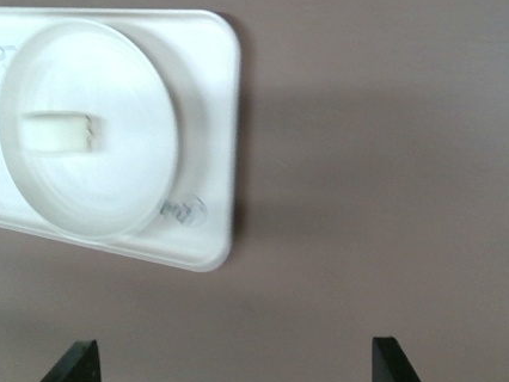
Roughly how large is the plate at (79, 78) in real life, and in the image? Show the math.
Real size: about 20.2 cm
Edge pixels: (53, 25), (122, 234)
Size in pixels = sqrt((122 - 53)^2 + (234 - 25)^2) = 220 px
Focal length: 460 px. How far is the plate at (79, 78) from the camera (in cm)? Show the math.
Distance = focal length * real size / size in pixels = 460 * 20.2 / 220 = 42.2 cm
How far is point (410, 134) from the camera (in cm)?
34.2
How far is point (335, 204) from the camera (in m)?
0.37
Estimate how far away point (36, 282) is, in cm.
50.7
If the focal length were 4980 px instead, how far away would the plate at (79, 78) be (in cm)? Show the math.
Distance = focal length * real size / size in pixels = 4980 * 20.2 / 220 = 457.3 cm
